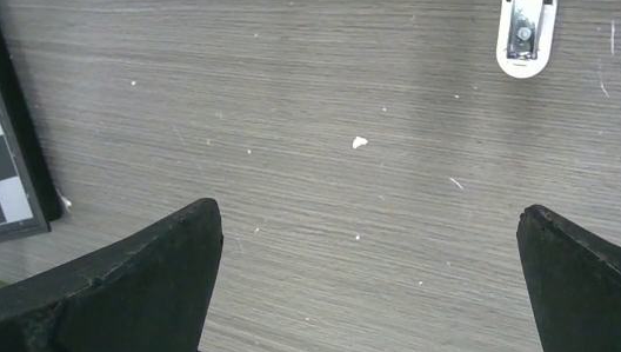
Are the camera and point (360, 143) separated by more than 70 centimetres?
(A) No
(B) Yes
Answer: A
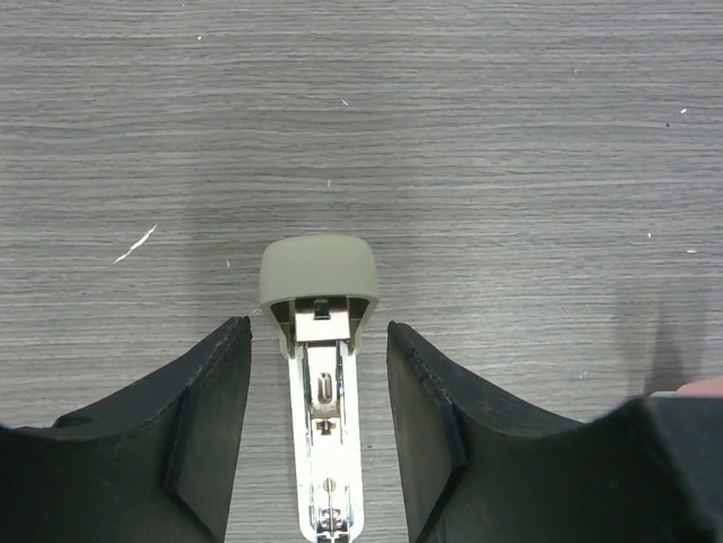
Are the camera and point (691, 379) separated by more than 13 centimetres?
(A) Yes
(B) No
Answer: A
